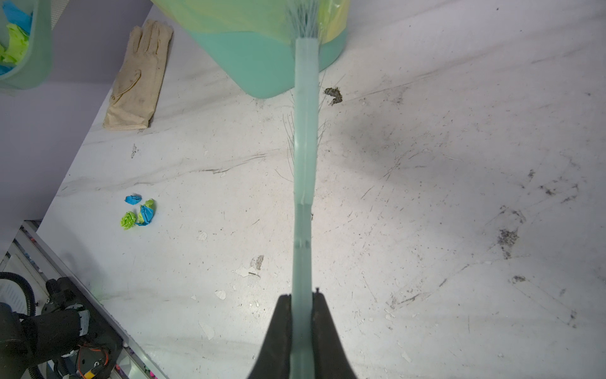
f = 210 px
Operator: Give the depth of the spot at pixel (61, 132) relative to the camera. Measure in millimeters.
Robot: 481 millimeters
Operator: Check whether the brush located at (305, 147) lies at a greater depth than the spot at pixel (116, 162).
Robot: no
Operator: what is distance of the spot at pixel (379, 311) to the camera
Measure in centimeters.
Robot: 23.4 centimeters
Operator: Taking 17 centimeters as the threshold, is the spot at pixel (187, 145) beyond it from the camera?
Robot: yes
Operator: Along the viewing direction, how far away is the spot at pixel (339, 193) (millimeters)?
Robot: 276 millimeters
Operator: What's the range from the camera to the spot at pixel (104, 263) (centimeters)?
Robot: 37.7 centimeters
